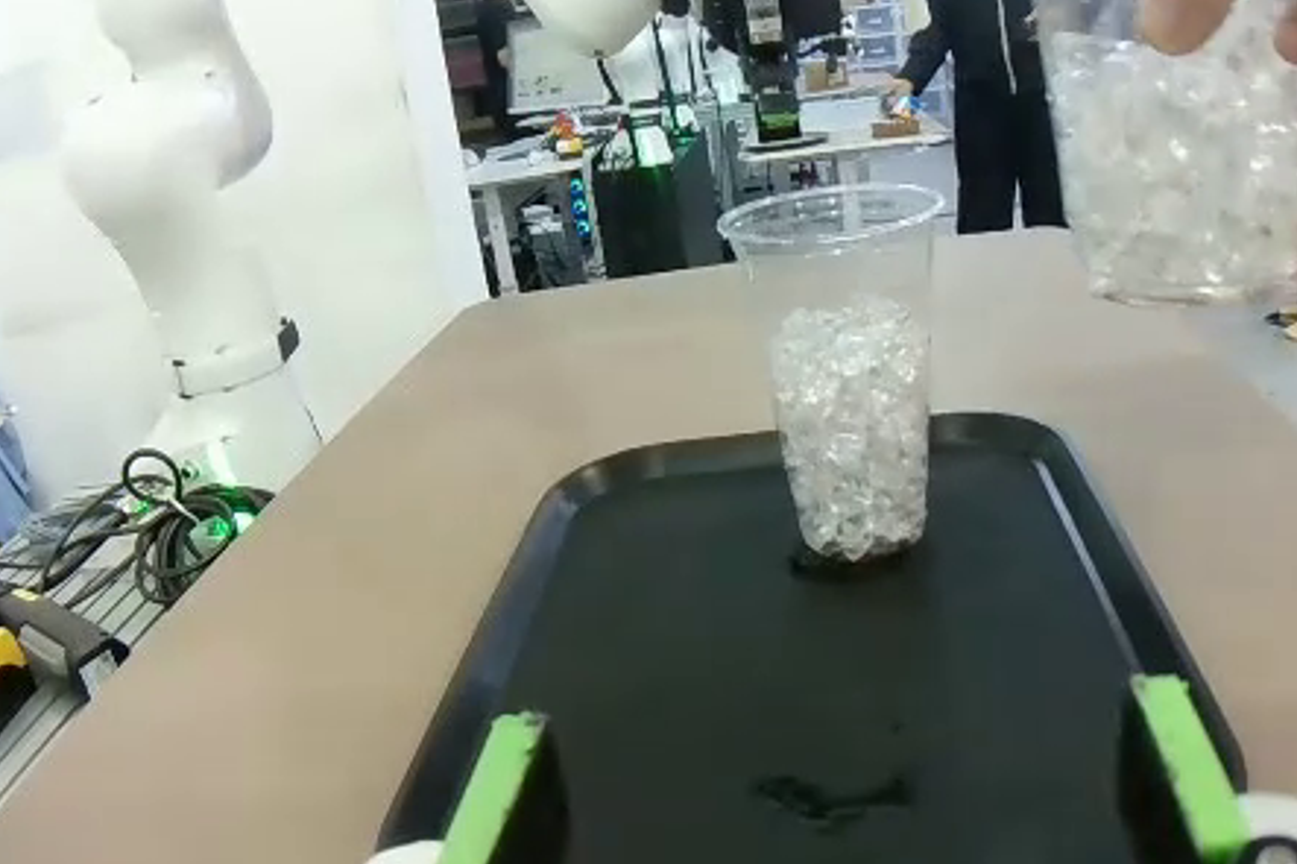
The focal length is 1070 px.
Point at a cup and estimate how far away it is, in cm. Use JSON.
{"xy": [838, 259], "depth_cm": 39.6}
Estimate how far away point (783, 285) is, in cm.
40.6
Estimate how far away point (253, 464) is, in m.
0.84
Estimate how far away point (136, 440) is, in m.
2.11
